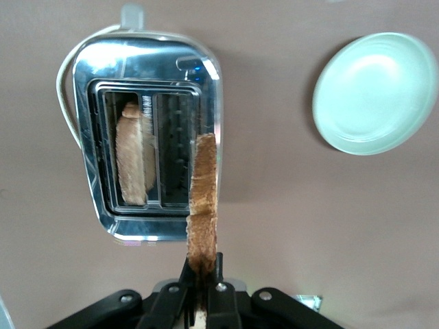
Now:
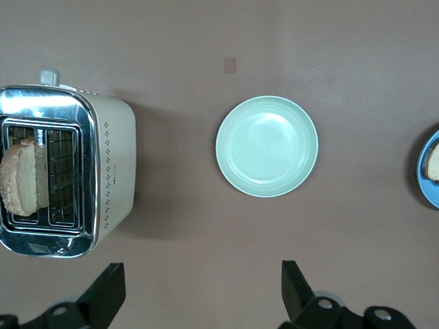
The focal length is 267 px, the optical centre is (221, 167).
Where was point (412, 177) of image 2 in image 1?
out of view
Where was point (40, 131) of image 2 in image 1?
[146, 97]
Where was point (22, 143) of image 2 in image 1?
[126, 115]
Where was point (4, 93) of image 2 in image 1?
[96, 47]
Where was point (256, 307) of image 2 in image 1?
[333, 261]
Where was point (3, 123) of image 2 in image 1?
[98, 89]
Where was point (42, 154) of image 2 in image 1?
[150, 128]
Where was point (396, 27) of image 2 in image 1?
out of view
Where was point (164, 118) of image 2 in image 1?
[250, 66]
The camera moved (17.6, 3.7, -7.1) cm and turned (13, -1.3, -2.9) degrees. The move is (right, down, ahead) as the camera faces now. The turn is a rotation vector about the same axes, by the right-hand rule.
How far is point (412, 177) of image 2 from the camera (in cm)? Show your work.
Match in image 1: out of view, so can't triangulate
Depth ≈ 54.9 cm
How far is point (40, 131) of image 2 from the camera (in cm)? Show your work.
Match in image 1: (146, 97)
Lens distortion: small
Without the rotation = (146, 97) rotated by (-13, 1.3, 2.9) degrees = (157, 156)
Disparity in x = 157 − 40 = 117 px
Pixels from centre = 157 − 221 = -64 px
Depth = (focal length × move right − pixels from centre × move ahead) ÷ disparity = (267 × 17.6 − (-64) × (-7.1)) ÷ 117 = (4699.2 − 454.4) ÷ 117 = 4244.8 ÷ 117 = 36.3 cm
